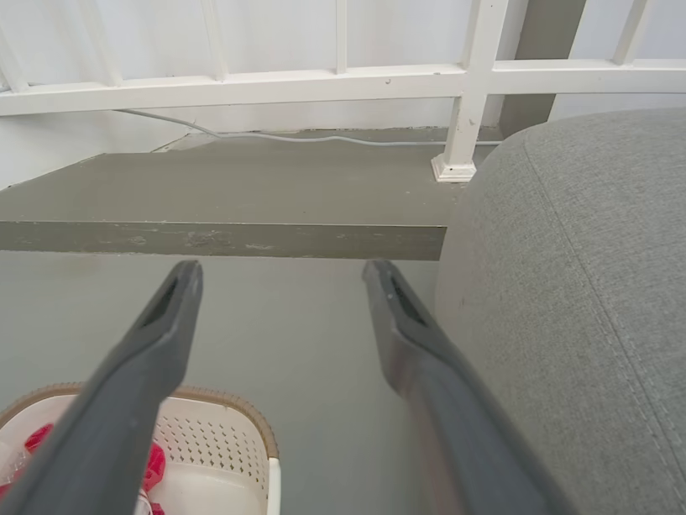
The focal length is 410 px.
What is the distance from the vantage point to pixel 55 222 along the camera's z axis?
66.0 centimetres

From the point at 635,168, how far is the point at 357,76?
0.434 m

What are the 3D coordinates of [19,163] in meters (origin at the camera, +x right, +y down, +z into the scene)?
(-0.660, -0.193, 0.730)

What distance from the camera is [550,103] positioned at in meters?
0.852

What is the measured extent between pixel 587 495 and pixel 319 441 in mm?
331

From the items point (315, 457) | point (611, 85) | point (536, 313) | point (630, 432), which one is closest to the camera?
point (630, 432)

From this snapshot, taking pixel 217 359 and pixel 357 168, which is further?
pixel 357 168

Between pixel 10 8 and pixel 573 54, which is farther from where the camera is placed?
pixel 573 54

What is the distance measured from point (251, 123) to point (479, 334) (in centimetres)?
74.5

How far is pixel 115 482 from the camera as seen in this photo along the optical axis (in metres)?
0.059

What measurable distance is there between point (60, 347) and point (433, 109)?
823 mm

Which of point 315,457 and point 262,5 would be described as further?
point 262,5

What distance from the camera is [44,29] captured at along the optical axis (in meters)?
0.645

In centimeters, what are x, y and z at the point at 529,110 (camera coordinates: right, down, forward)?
(36.0, -28.8, 85.7)

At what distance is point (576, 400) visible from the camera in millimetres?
224

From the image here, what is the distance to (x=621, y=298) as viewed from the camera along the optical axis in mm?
235

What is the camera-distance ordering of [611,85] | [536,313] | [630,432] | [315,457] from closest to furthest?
[630,432] < [536,313] < [315,457] < [611,85]

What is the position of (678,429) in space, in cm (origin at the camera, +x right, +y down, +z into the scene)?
(13.4, 6.9, 18.8)

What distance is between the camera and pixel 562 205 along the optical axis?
296 millimetres

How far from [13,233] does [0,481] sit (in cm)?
52.2

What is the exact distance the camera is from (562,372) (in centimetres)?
23.7

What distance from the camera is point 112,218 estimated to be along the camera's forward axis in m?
0.665

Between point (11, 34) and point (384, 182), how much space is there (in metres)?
0.718
